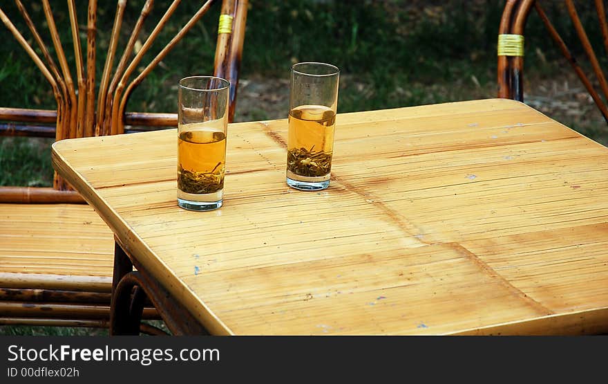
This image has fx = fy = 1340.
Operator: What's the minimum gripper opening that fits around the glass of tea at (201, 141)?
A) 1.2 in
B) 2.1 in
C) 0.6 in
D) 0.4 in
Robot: B
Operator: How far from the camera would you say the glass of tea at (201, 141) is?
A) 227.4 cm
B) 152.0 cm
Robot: B
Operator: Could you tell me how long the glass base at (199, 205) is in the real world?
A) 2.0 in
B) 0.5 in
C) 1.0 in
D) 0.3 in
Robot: A
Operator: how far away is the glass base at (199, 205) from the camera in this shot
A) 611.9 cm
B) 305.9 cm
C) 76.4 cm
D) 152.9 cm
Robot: D
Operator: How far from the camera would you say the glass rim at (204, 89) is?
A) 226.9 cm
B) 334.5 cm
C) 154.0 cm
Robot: C
